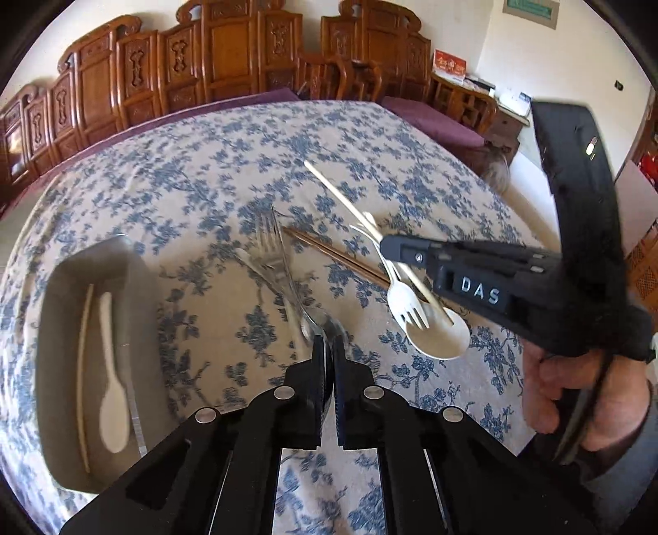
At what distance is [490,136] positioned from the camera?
107.2cm

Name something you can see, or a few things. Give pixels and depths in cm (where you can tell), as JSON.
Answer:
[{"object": "grey tray", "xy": [62, 288]}, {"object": "white spoon", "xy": [111, 391]}, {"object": "metal fork", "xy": [267, 235], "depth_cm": 25.4}, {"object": "metal spoon", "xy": [319, 323]}, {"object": "pale chopstick", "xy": [80, 370]}, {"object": "white plastic fork", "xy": [405, 305], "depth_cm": 20.0}]

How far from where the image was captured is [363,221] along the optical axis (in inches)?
10.76

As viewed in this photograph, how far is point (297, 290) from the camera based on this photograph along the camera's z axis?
0.220 m

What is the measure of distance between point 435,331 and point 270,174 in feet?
0.928

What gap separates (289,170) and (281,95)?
2.920 feet

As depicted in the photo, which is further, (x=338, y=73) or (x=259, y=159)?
(x=338, y=73)

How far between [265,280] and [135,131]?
1.107 m

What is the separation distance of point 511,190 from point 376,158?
163.0 centimetres

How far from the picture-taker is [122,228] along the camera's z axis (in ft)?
0.792

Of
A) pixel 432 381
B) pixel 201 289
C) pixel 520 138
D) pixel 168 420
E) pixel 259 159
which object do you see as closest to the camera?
pixel 168 420

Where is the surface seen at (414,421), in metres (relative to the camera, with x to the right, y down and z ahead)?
(0.026, 0.042, 0.064)

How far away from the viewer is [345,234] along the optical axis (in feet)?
0.872

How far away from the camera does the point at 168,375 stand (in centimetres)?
16.1

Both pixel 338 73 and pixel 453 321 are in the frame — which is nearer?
pixel 453 321

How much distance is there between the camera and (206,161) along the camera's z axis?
336 mm

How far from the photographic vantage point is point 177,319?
18.9 cm

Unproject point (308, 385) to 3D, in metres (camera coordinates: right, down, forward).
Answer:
(-0.007, 0.037, 0.084)
